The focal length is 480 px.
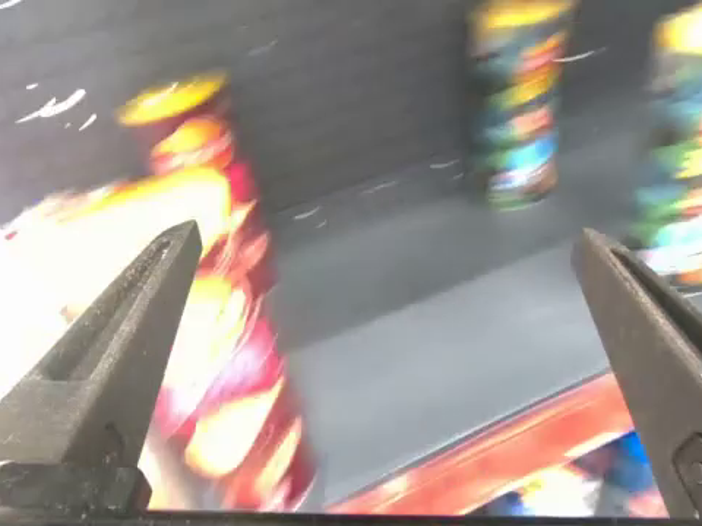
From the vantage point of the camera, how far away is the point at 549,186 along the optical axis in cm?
56.1

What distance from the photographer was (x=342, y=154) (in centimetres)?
50.5

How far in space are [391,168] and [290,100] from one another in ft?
0.450

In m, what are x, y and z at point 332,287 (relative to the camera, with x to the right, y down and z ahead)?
(-0.017, 0.023, 0.461)

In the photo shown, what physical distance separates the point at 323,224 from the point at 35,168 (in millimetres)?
275

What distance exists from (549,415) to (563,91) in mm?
420

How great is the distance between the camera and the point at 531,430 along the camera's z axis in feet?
1.074

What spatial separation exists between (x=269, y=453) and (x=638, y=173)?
0.531m

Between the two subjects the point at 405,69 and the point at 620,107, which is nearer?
the point at 405,69

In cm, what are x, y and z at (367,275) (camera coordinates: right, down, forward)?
(1.7, 1.2, 47.0)

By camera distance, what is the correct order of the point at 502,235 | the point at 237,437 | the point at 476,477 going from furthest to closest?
the point at 502,235 > the point at 476,477 > the point at 237,437

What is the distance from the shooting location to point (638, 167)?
57.4cm

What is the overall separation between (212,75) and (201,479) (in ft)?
1.101

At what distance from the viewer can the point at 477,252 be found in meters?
0.481

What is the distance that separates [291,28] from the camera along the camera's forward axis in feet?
1.399

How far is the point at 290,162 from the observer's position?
1.617ft

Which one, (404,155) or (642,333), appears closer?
(642,333)

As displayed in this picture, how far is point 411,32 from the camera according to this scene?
1.529 ft

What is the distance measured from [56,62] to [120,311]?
391 mm

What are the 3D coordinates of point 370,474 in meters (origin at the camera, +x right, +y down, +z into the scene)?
(0.013, 0.138, 0.310)

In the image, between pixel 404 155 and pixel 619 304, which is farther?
pixel 404 155

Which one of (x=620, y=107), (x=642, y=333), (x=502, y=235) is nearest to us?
(x=642, y=333)

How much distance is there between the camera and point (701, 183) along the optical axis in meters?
0.360
